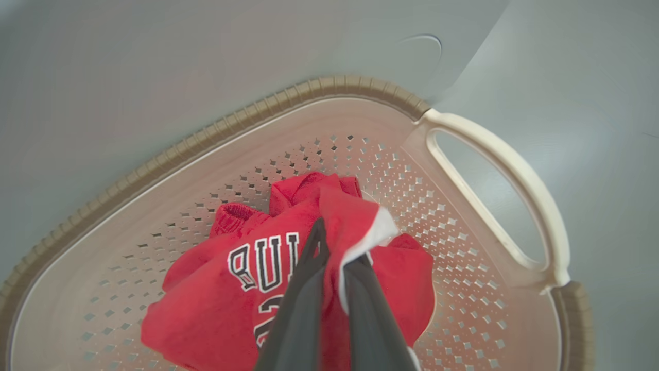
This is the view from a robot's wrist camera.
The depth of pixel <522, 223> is 27.2 cm.
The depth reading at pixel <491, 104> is 31.7 cm.
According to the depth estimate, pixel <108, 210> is 12.6 cm from the camera.
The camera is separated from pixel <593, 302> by 25.9 cm.
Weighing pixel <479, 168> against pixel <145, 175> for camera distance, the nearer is pixel <145, 175>.
